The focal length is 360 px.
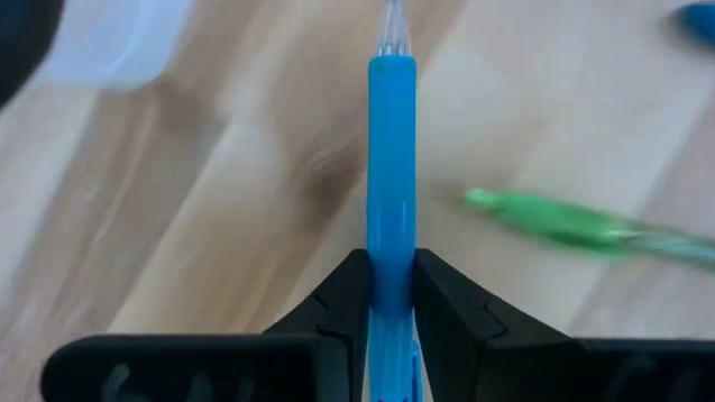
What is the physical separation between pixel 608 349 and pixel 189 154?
0.113m

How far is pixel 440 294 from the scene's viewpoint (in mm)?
75

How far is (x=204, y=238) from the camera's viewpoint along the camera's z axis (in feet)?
0.372

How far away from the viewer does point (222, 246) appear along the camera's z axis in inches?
4.49

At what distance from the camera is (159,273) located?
113mm

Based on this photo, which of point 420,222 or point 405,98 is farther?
point 420,222

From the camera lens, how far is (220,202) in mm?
113

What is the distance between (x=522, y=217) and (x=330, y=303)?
0.233ft

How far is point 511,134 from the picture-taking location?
4.64 inches

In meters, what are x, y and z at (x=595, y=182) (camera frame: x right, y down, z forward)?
(0.080, -0.006, 0.120)

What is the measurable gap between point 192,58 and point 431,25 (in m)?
0.075

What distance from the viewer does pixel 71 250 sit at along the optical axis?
11.1 cm

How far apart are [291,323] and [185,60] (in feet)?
0.295

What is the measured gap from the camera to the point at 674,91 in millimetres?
120

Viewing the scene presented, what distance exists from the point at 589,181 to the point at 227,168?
11.8 centimetres

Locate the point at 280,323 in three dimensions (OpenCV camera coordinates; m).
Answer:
(-0.013, 0.021, 0.063)

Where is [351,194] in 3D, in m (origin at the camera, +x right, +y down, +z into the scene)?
(-0.002, -0.002, 0.116)

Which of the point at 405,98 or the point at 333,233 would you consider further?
the point at 333,233

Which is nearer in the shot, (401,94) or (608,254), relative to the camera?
(401,94)

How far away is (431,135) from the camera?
4.58 inches

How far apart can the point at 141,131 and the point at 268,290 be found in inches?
2.45
